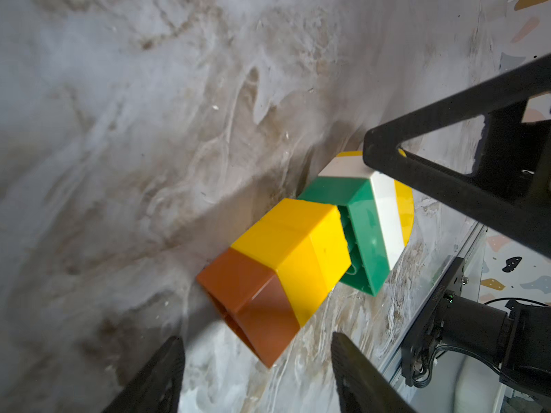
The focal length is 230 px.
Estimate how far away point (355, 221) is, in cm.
10.9
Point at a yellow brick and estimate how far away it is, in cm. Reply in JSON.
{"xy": [297, 241], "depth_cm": 8.9}
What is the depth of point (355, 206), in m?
0.11
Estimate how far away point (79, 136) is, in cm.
6.9
